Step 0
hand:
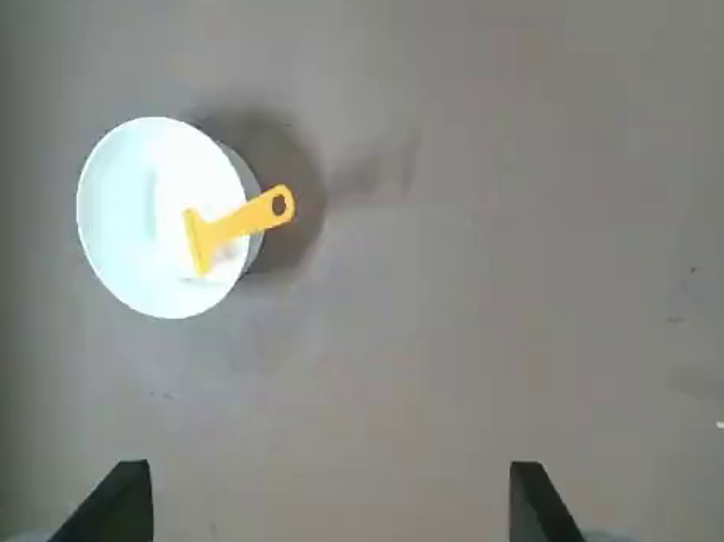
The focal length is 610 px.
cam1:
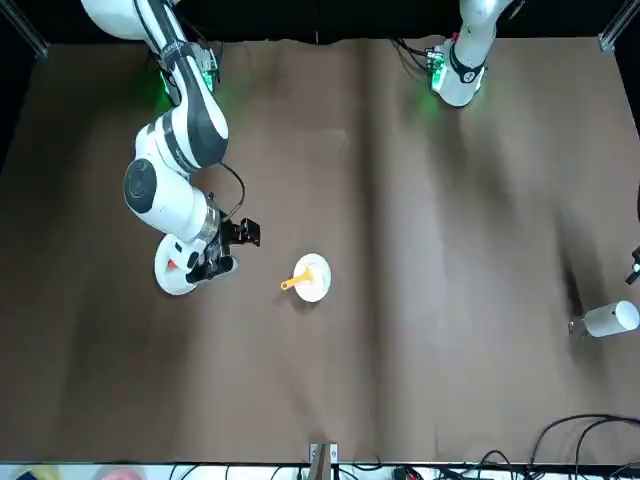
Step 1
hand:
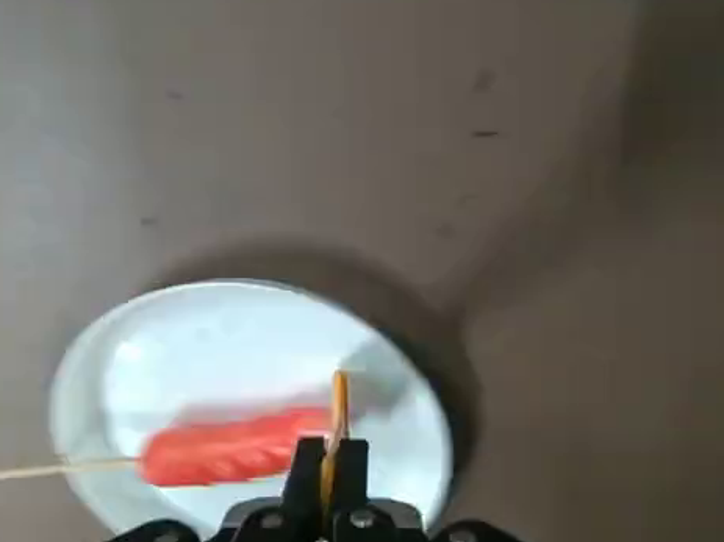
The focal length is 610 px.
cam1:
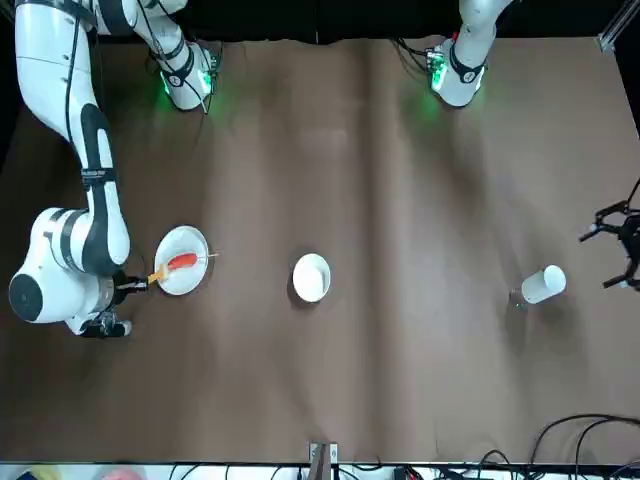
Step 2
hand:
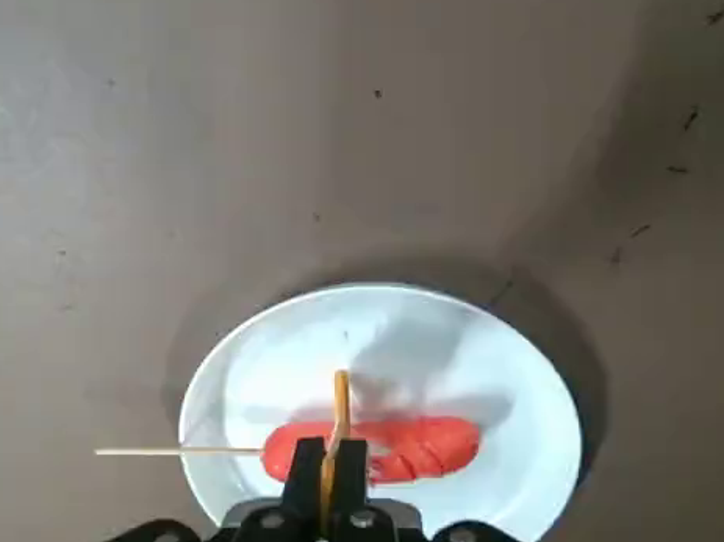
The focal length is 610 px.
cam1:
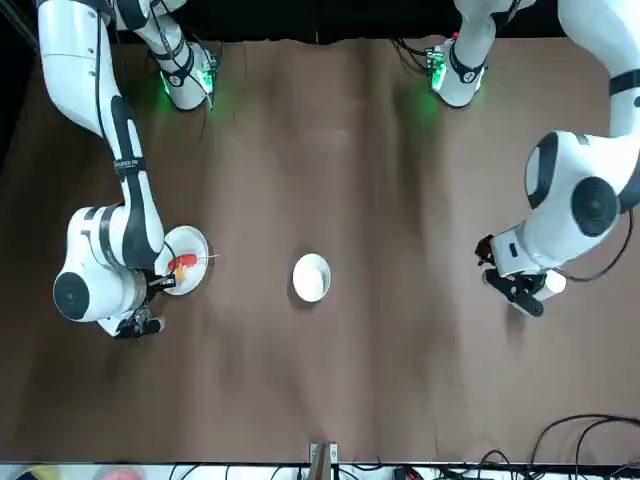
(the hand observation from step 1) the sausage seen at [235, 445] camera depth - 272mm
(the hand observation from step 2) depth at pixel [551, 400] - 270mm
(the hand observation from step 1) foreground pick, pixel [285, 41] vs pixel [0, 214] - pixel [285, 41]
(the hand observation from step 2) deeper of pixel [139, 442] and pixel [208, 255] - pixel [139, 442]
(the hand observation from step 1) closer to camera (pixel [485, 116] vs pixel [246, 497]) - pixel [485, 116]
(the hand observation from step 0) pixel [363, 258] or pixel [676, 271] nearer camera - pixel [676, 271]
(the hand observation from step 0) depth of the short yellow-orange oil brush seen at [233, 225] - 339mm
